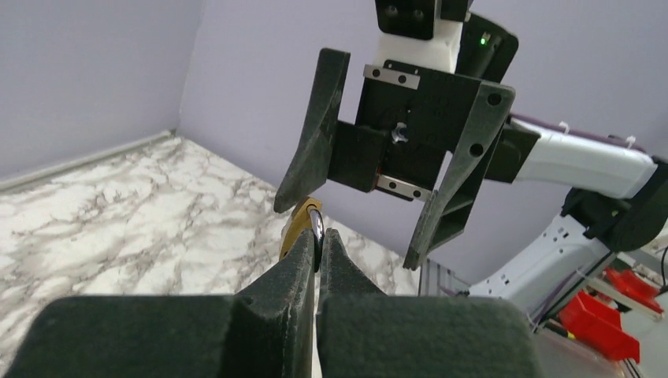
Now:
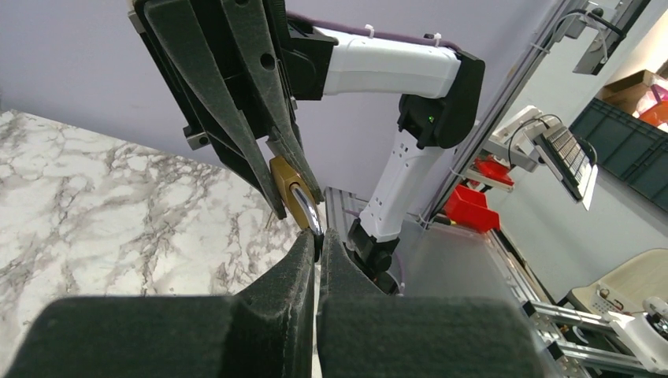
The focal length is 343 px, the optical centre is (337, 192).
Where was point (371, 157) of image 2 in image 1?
[479, 236]
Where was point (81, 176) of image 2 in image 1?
[212, 195]
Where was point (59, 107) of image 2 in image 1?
[212, 140]
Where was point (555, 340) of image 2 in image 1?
out of view
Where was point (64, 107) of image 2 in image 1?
[216, 140]
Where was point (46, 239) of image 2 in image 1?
[172, 239]
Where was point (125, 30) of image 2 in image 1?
[278, 85]
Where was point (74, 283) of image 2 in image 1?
[180, 282]
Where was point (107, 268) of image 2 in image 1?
[208, 277]
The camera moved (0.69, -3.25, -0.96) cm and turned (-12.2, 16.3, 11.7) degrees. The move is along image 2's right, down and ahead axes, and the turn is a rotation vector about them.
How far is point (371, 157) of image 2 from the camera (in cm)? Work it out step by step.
In image 1: (479, 236)
Lens distortion: small
Corrected for the turn = (479, 236) rotated by (12.2, -16.3, -11.7) degrees = (373, 144)
Parallax in y = 144 - 157 = -13 px
Pixels from centre = 144 - 192 = -48 px
Depth = (focal length * move down - pixels from centre * move ahead) / parallax = (343 * (-3.25) - (-48) * (-0.96)) / (-13) = (-1114.75 - 46.08) / (-13) = -1160.83 / (-13) = 89.3 cm
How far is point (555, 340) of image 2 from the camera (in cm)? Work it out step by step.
In image 1: out of view, so can't triangulate
Depth ~ 75.1 cm
